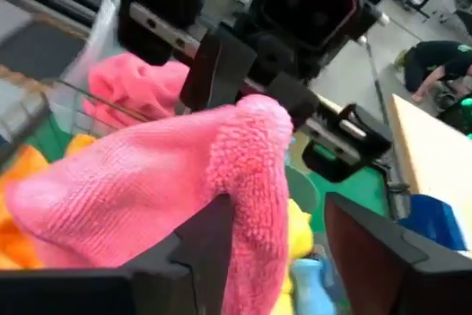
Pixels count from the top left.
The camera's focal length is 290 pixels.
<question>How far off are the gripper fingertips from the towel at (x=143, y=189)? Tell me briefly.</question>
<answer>The straight-line distance between the gripper tips and the towel at (x=143, y=189) is 5.7 cm.</answer>
